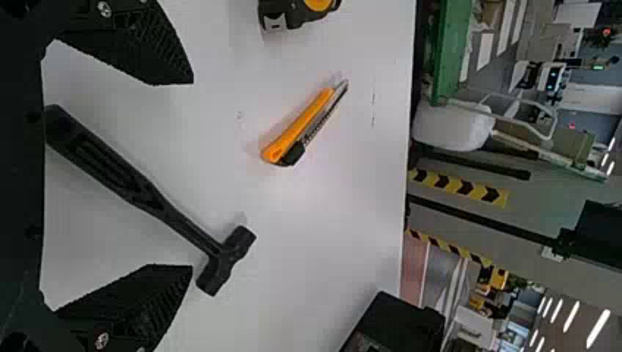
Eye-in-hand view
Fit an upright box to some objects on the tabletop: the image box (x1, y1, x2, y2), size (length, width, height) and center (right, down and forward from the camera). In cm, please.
1. black hammer: [44, 106, 255, 296]; [19.5, 6.6, 2.5]; [-11.3, 1.9, 25.2] cm

